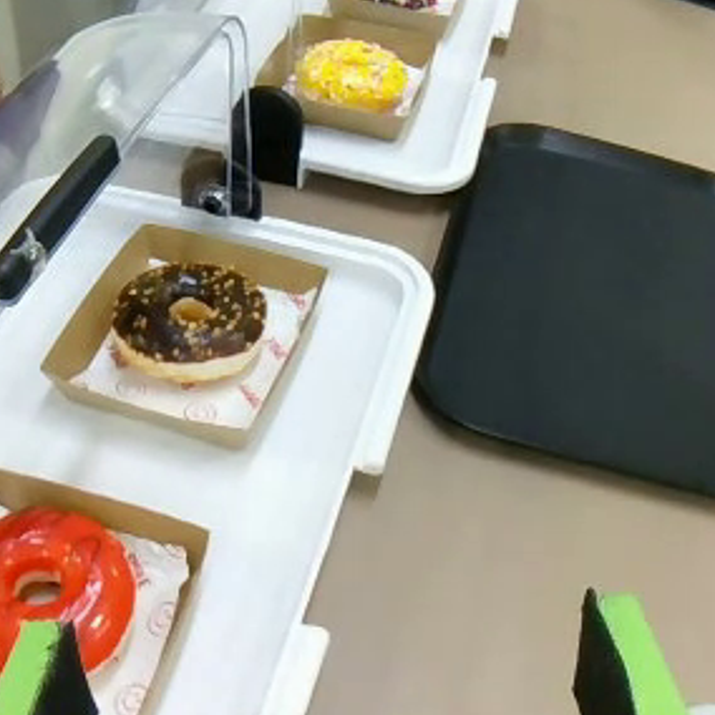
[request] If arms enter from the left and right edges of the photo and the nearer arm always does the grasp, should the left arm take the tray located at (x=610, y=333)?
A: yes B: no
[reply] B
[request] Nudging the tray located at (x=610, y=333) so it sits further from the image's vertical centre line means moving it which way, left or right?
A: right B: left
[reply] A
